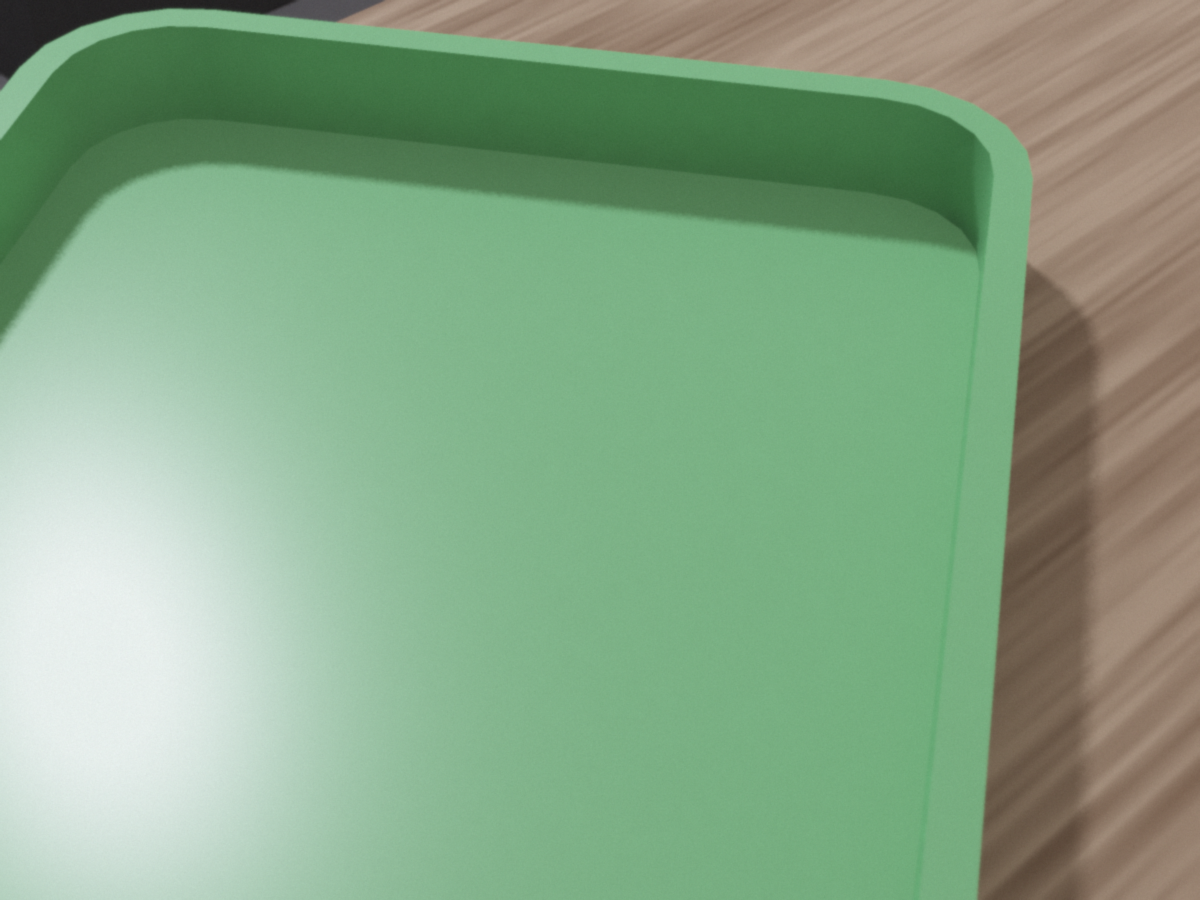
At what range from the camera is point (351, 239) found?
45.2cm

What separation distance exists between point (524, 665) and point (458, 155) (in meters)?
0.16

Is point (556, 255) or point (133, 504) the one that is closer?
point (133, 504)

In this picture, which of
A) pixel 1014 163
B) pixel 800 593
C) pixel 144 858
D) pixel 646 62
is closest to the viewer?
pixel 144 858

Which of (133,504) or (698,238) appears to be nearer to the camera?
(133,504)

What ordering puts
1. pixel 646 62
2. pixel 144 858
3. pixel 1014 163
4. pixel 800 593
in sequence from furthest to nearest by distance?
pixel 646 62 > pixel 1014 163 > pixel 800 593 > pixel 144 858

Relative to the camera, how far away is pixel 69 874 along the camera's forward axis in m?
0.32

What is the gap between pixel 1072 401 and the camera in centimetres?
41.6

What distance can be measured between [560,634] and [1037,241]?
0.16 m

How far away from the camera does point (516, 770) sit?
0.34 m

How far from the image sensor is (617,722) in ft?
1.14

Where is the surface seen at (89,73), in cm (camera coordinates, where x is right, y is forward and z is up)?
(-11.4, 47.0, 8.4)

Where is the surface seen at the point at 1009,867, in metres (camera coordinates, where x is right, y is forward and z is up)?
(0.064, 0.328, -0.065)

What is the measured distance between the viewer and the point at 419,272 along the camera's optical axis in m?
0.44

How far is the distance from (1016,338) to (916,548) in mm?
44

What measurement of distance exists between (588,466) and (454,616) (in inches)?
1.81

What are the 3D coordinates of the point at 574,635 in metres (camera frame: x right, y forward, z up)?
(-0.004, 0.362, -0.032)

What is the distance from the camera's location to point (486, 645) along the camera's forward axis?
0.36 meters

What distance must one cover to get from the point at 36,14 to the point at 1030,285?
65.73 inches

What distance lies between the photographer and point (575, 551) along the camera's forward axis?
0.38m

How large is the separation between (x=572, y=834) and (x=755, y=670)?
47 millimetres

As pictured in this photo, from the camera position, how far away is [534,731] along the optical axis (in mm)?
345
